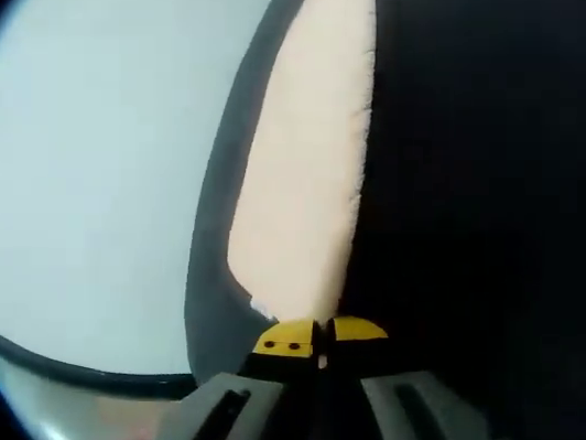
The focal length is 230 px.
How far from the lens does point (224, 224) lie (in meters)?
0.326

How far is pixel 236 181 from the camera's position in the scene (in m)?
0.316

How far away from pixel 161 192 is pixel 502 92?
56.6cm

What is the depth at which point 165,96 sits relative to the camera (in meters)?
0.436

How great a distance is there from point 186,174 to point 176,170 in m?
0.027

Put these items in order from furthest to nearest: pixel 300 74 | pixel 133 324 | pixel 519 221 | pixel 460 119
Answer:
pixel 133 324 → pixel 300 74 → pixel 460 119 → pixel 519 221

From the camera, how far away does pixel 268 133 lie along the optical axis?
23.1 centimetres

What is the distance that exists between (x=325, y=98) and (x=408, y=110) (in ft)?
0.237

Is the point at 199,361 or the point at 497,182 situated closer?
the point at 497,182

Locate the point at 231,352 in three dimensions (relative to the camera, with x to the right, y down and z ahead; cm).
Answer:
(-8.1, 16.5, 25.4)

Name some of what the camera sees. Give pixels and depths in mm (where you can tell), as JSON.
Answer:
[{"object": "pale blue-white desk", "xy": [82, 169]}, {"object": "cream towel", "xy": [307, 158], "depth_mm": 166}]

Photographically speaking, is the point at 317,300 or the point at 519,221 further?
the point at 317,300

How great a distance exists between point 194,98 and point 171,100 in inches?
2.39

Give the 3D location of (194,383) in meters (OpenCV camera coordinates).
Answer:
(-0.280, 0.437, 0.475)

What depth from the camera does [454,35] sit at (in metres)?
0.086

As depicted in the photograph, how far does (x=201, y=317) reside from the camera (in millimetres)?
372

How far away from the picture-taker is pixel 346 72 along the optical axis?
0.150 m

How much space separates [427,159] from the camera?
10.2 centimetres
